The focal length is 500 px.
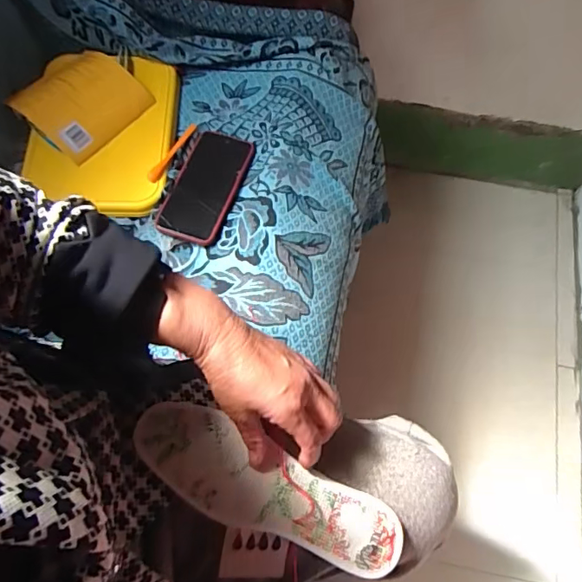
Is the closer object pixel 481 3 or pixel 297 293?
pixel 297 293

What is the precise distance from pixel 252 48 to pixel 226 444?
1.871 ft

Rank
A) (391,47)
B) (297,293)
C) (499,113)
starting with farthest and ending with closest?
(499,113) > (391,47) > (297,293)

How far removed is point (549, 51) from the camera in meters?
0.858

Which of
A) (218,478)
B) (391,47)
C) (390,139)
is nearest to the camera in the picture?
(218,478)

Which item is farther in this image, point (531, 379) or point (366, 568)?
point (531, 379)

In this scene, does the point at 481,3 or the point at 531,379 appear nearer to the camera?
the point at 481,3

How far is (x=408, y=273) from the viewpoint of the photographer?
1.077 meters

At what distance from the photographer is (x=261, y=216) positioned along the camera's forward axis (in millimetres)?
620

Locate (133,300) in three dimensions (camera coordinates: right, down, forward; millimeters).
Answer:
(-108, 7, 347)

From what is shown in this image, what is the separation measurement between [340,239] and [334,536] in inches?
14.40

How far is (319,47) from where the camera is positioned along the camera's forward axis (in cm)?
72.3

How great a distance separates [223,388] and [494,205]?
96.1 centimetres

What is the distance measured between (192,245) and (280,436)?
287 millimetres

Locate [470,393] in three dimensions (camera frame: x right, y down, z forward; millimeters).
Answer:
(365, 208, 1020)

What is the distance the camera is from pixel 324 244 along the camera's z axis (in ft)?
2.097

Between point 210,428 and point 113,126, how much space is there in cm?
44.3

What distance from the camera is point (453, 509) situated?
1.538ft

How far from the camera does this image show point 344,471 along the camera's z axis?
17.53 inches

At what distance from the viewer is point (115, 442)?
396 millimetres

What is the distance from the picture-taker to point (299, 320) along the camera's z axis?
1.934ft

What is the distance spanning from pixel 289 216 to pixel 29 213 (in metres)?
0.344

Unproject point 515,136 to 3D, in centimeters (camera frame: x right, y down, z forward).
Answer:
(46.7, -32.2, 104.6)
